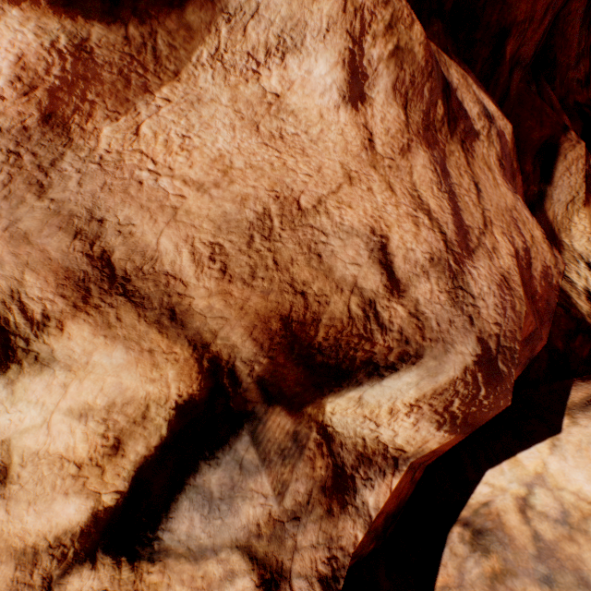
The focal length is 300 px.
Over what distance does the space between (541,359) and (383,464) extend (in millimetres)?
4227

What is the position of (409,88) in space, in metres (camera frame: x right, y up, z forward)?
(1.13, 2.06, 2.94)

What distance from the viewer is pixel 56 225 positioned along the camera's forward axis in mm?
1580

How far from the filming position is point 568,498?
2.92 metres

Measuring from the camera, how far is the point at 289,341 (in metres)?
1.92

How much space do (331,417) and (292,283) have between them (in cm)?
127

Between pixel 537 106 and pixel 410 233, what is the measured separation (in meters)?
6.08

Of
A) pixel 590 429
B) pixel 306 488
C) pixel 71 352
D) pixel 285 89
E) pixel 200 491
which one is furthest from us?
pixel 590 429

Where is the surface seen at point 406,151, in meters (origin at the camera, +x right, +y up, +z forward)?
(1.05, 1.35, 2.79)

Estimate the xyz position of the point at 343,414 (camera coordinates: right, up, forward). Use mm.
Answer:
(398, -974, 2426)

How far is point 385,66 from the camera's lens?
2803mm

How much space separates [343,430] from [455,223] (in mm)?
2081

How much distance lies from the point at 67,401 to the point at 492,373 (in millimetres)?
2953

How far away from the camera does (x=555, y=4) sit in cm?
518

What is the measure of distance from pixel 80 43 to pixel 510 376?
392 cm

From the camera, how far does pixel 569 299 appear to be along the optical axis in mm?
5324

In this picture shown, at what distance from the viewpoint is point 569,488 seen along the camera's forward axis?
9.64 feet

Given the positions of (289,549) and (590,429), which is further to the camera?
(590,429)

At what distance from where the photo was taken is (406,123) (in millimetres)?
2867

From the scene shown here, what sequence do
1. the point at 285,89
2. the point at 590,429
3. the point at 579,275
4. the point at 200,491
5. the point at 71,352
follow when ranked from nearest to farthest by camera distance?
the point at 71,352
the point at 200,491
the point at 285,89
the point at 590,429
the point at 579,275

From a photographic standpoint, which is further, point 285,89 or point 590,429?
point 590,429

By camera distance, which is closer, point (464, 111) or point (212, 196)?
point (212, 196)

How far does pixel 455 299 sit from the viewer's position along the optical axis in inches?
90.3
